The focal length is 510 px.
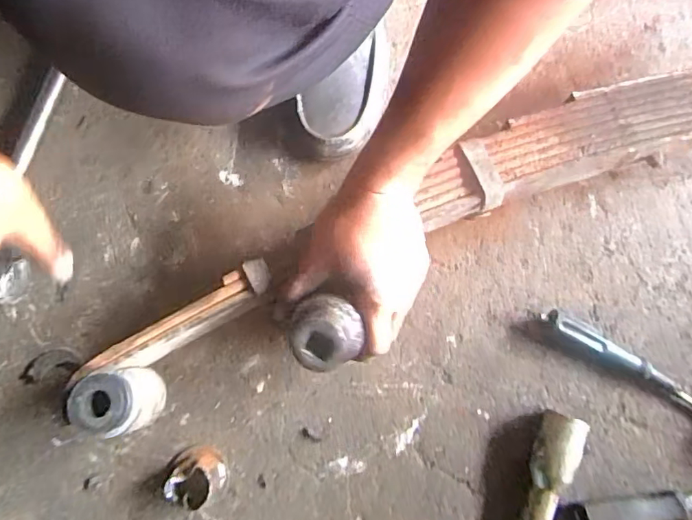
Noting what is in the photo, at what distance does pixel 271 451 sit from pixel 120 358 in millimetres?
170

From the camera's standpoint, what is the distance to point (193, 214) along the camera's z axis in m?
0.548

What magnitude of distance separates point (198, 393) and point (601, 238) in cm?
44.7

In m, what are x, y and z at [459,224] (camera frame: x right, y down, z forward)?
(0.121, -0.040, 0.549)

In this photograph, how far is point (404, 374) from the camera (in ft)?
1.717

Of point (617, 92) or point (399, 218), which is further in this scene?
point (617, 92)

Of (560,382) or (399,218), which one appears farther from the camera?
(560,382)

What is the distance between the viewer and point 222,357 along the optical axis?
524 mm

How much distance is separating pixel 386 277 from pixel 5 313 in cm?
40.1

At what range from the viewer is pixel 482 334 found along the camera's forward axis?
1.748 ft

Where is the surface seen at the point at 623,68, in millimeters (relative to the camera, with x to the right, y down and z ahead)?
(318, -221, 577)

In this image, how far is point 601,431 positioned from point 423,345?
18.9 centimetres

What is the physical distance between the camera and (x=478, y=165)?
0.477 meters

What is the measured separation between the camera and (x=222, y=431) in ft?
1.684

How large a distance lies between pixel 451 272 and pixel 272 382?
0.214m

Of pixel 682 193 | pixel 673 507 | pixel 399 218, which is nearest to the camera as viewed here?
pixel 399 218

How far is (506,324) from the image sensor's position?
0.534m

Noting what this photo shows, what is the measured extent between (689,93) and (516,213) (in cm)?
20.3

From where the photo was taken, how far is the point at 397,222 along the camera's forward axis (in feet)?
1.433

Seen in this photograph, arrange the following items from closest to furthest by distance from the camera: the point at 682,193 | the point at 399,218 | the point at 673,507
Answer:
the point at 399,218, the point at 673,507, the point at 682,193

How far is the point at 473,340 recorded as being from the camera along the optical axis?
53.1cm

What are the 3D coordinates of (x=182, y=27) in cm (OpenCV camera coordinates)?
(-5.3, -7.5, 15.8)

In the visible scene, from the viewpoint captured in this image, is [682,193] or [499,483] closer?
[499,483]
